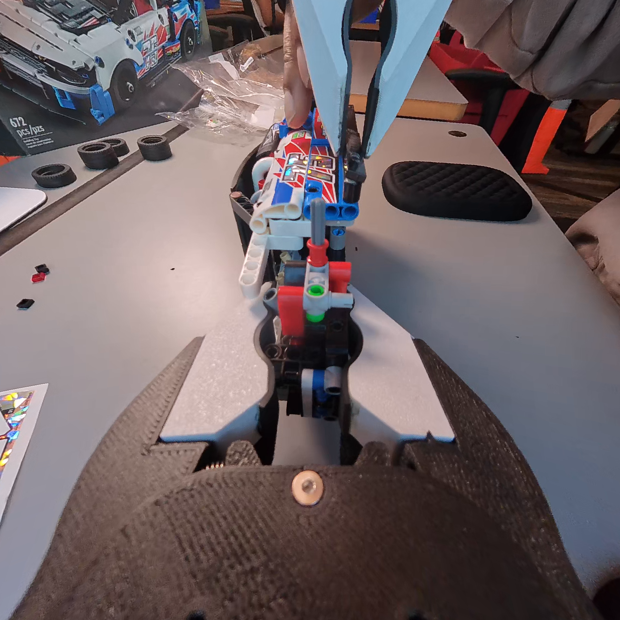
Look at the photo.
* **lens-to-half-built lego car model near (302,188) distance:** 11.2 cm
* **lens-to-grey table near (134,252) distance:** 26.3 cm
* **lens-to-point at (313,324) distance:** 9.5 cm
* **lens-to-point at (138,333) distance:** 20.1 cm
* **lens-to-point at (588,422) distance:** 17.0 cm
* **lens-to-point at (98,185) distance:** 34.7 cm
